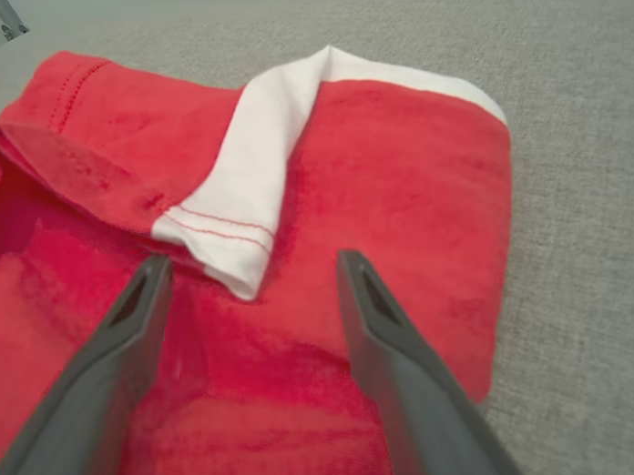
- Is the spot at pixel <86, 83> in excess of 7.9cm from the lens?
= yep
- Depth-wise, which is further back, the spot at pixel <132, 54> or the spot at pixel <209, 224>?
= spot at pixel <132, 54>
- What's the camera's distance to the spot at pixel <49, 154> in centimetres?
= 10.7
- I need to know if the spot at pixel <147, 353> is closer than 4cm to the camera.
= nope
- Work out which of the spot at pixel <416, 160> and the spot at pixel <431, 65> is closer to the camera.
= spot at pixel <416, 160>
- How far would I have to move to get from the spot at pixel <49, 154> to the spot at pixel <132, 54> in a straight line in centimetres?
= 24.5
